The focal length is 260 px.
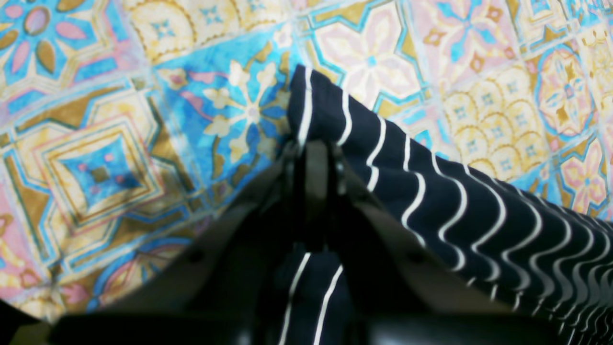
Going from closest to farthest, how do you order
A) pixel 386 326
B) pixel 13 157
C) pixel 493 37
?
pixel 386 326, pixel 13 157, pixel 493 37

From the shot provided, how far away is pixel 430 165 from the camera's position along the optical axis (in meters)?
0.184

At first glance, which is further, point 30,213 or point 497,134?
point 497,134

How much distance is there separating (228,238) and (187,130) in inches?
4.17

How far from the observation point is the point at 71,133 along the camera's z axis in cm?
13.9

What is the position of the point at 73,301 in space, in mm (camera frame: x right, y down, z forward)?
(-132, 70, 141)

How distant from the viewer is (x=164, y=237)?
0.151 meters

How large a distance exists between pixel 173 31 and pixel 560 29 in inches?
12.37

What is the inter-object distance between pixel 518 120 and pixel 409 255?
0.225 m

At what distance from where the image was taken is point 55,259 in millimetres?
139

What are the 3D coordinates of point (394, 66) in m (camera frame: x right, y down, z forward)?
(0.060, -0.078, 0.187)

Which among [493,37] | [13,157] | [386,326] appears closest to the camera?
[386,326]

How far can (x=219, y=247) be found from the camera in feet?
0.218

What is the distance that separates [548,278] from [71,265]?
352mm

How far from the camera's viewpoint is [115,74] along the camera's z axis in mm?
143

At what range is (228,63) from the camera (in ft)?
0.516

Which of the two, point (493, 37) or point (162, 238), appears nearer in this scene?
point (162, 238)

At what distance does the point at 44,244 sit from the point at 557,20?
41.1 centimetres

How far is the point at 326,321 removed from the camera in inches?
6.53

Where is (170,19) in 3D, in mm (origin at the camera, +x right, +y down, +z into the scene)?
(-81, -89, 148)

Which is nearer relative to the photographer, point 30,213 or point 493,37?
point 30,213

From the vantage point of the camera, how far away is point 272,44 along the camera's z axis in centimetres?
16.4

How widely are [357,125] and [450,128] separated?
0.091 metres
